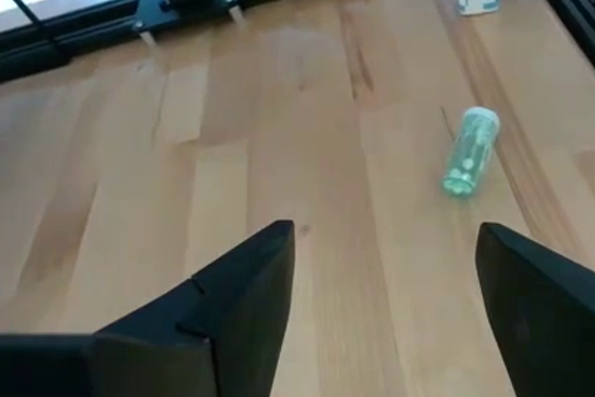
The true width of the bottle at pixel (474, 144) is 2.5 centimeters.
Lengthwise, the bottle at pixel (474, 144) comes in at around 6.6 centimeters.
